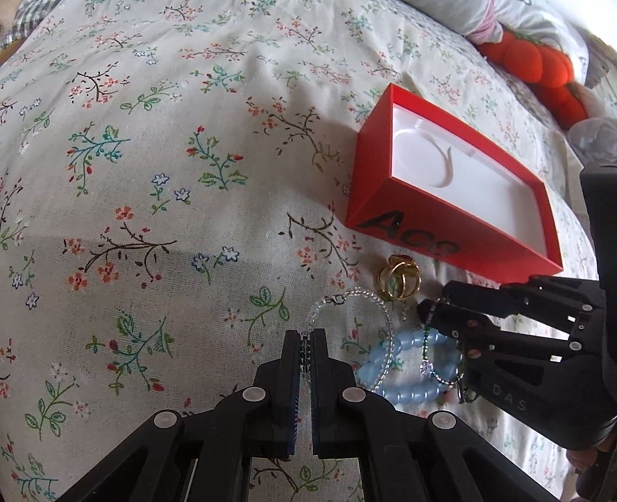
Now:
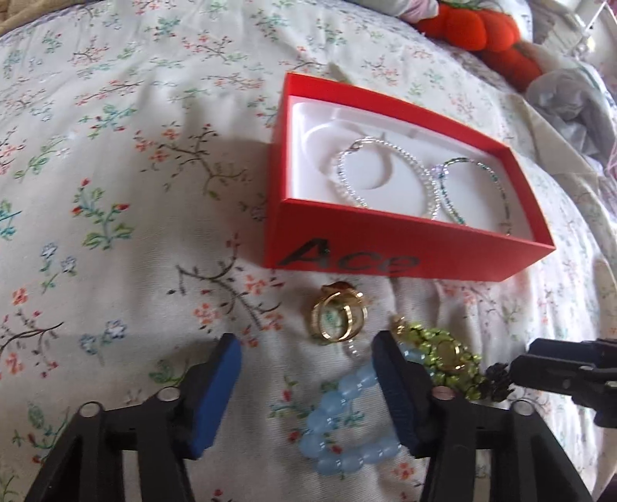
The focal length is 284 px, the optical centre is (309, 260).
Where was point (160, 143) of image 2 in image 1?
[271, 112]
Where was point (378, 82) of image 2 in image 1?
[441, 98]
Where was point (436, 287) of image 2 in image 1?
[467, 278]
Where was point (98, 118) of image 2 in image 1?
[209, 75]
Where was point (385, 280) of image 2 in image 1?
[431, 262]
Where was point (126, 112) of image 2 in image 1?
[235, 77]
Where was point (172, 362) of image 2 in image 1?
[272, 289]
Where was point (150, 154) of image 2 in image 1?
[262, 120]
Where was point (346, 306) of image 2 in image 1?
[403, 276]
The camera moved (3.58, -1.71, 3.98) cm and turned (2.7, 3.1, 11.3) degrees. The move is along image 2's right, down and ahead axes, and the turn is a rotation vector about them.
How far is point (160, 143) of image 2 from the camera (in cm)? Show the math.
Same point in image 1: (271, 112)
Lens distortion: too large to triangulate
Depth ≈ 15.1 cm
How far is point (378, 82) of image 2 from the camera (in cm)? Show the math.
Same point in image 1: (441, 98)
Lens distortion: too large to triangulate
Depth ≈ 30.5 cm
